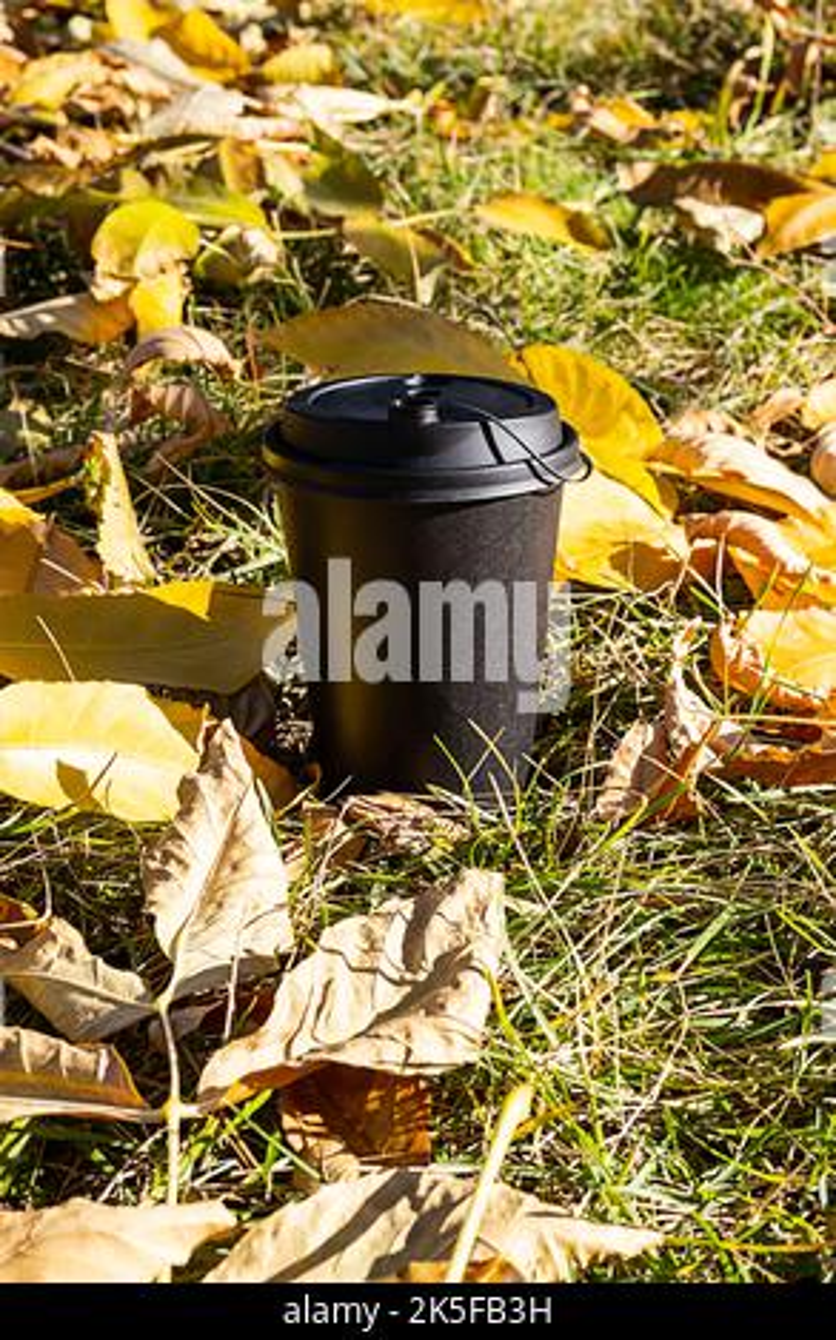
- Judging by depth only, is the black plastic lid nearer to the viewer than the leaf stem near 489,1178? Answer yes or no.
- No
- Tell me the distance from the camera to the dry brown leaf near 418,1235.
- 64.3 cm
- i need the depth for the black coffee cup
- 78.8 cm
- What is the distance between the camera and point 446,768?
- 82.1 cm
- What distance is point 192,605 from the camera at?
- 83.1 cm
- Checking: how far is point 166,272 from my camera right now?
- 103.0 cm
